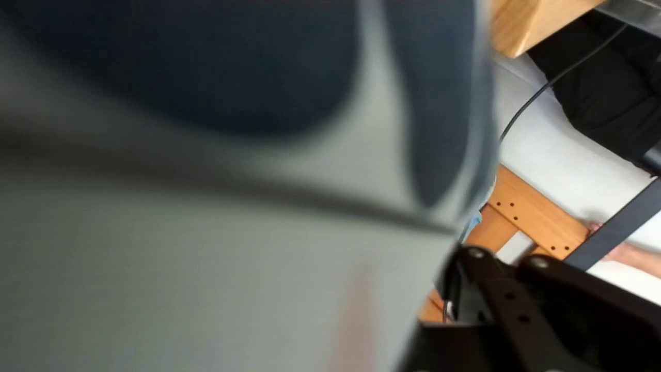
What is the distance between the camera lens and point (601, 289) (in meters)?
0.12

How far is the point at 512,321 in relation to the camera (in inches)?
3.75

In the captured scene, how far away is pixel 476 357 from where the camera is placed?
0.09 meters

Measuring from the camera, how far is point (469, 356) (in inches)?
3.38

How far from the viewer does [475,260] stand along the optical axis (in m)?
0.14

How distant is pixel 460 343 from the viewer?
9.0 centimetres

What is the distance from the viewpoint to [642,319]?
0.11m
